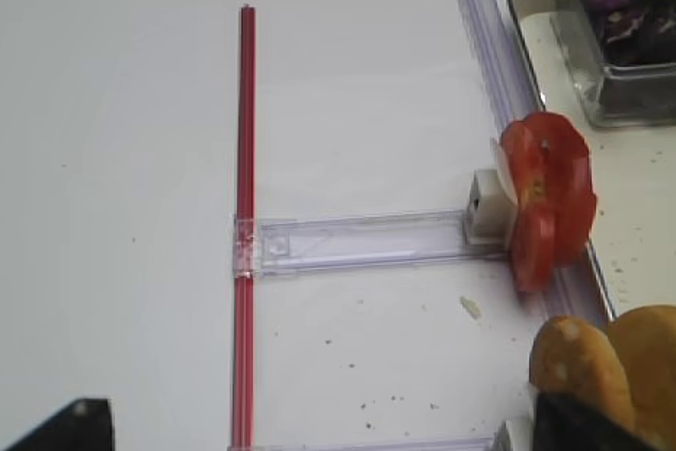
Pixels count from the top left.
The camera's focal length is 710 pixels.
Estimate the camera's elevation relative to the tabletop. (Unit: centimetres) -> 32.9 cm
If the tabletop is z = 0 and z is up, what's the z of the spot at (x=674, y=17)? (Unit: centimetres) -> 3.9 cm
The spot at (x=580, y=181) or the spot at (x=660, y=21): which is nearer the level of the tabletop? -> the spot at (x=660, y=21)
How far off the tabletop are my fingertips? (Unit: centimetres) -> 21.3 cm
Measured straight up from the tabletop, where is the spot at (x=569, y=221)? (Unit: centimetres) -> 5.5 cm
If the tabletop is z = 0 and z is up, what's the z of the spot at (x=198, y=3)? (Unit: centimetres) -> 0.0 cm
